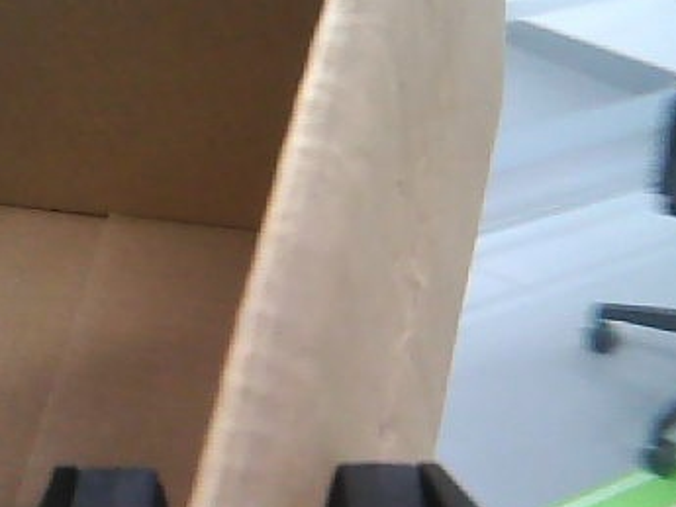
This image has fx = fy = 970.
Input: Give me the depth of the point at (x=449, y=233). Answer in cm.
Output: About 19.4cm
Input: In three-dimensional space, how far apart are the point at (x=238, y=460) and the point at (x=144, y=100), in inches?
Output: About 8.6in
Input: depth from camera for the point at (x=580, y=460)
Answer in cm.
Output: About 129.7cm
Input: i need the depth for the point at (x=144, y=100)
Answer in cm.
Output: About 28.9cm
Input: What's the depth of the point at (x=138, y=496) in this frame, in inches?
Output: About 3.9in
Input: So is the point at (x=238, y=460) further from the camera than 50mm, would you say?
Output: Yes
